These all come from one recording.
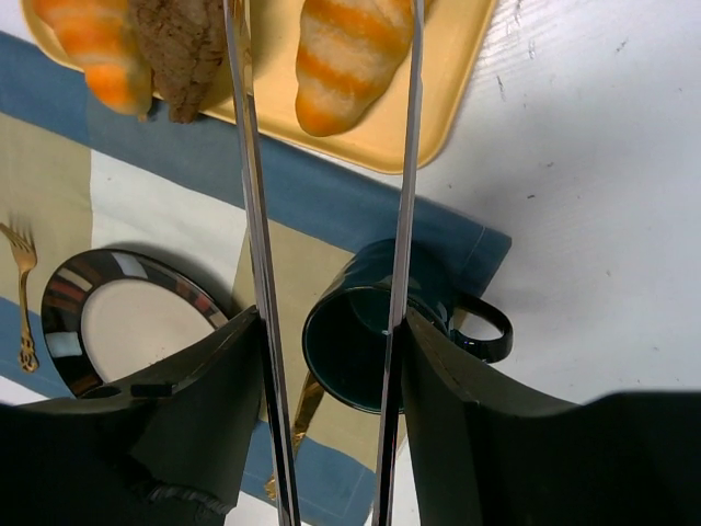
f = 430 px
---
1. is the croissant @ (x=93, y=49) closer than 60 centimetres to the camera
Yes
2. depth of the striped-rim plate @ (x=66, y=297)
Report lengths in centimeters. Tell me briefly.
38.4 centimetres from the camera.
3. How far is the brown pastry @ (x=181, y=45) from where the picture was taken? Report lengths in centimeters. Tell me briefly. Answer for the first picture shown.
It's about 22.7 centimetres away.
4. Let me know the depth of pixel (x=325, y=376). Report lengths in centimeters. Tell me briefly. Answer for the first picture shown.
The camera is 27.0 centimetres from pixel (x=325, y=376).
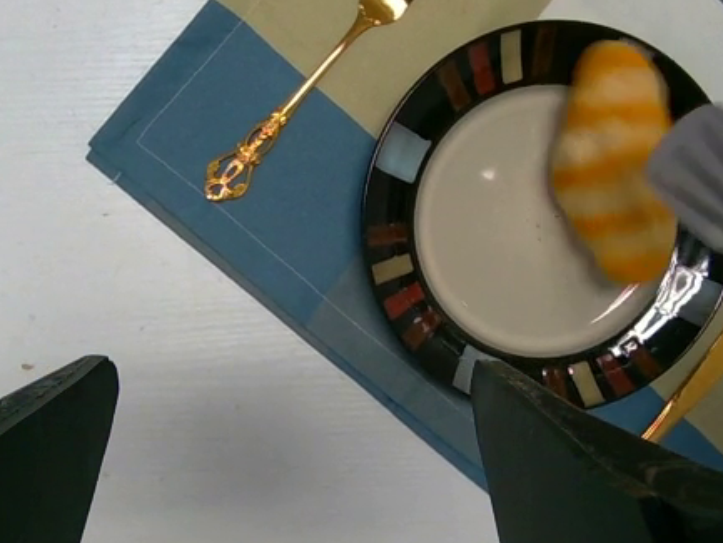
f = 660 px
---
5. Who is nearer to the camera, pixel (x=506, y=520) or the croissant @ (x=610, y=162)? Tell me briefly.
Pixel (x=506, y=520) sits closer.
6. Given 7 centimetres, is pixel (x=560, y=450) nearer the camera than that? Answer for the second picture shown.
No
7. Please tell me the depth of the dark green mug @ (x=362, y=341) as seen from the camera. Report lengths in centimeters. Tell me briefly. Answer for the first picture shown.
Depth: 31.6 centimetres.
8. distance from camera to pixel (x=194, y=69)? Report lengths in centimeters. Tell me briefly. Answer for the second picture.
37.2 centimetres, roughly.
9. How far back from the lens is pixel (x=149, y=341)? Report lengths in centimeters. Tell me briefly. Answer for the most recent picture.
Roughly 37.9 centimetres.
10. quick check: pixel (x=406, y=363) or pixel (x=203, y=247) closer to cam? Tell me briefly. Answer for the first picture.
Looks like pixel (x=406, y=363).
